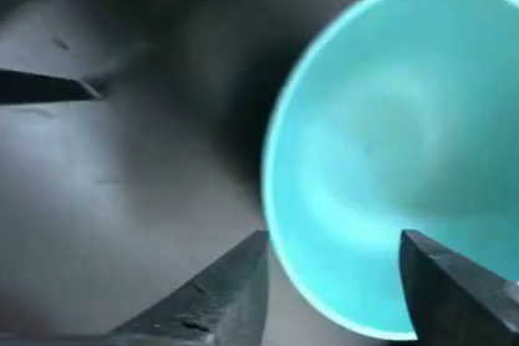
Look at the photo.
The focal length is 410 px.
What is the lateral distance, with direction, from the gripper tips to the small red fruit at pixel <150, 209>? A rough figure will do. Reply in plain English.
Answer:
I can't tell, because I don't see any small red fruit.
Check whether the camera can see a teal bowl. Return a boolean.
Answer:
true
